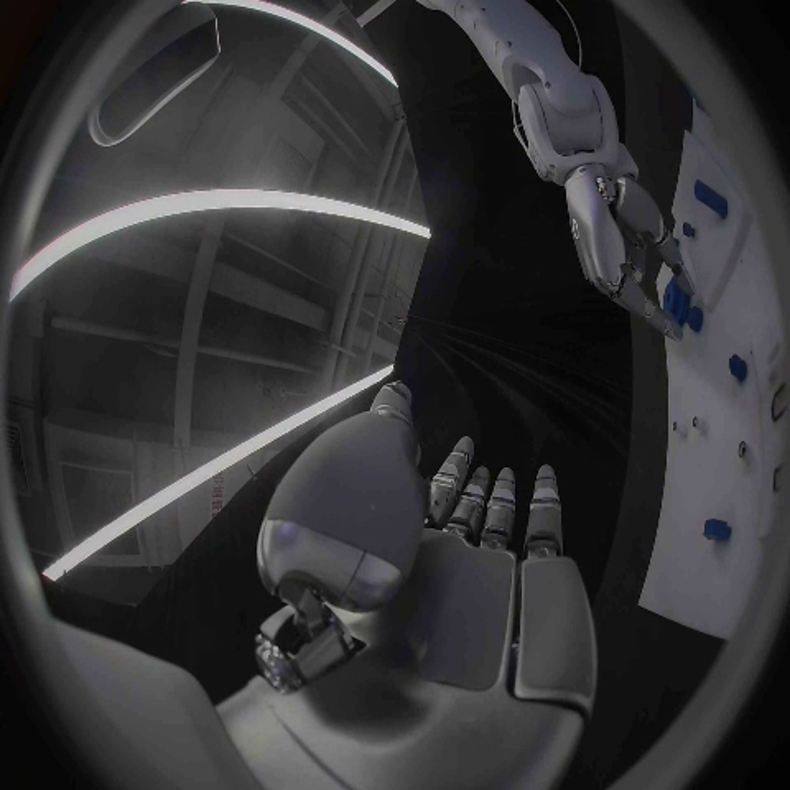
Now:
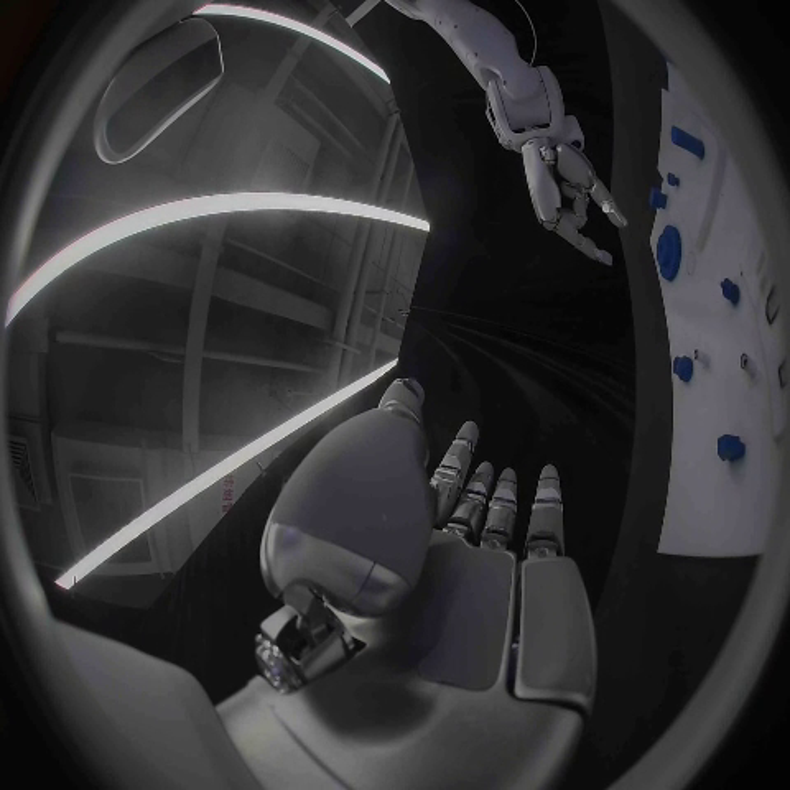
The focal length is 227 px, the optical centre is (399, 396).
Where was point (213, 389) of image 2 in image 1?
[206, 384]
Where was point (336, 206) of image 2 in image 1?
[338, 208]
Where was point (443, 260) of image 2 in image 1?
[443, 270]
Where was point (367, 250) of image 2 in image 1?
[367, 254]
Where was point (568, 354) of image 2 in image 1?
[564, 375]
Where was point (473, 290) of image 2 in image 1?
[471, 303]
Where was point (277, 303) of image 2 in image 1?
[274, 302]
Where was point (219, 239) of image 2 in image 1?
[218, 233]
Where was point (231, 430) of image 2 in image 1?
[223, 426]
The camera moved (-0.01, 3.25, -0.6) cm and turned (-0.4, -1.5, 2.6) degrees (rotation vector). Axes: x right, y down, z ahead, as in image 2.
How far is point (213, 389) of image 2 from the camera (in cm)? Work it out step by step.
Match in image 1: (206, 384)
Lens distortion: too large to triangulate
Depth ≈ 160.0 cm
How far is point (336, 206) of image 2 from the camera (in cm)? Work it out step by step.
Match in image 1: (338, 208)
Lens distortion: too large to triangulate
Depth ≈ 120.7 cm
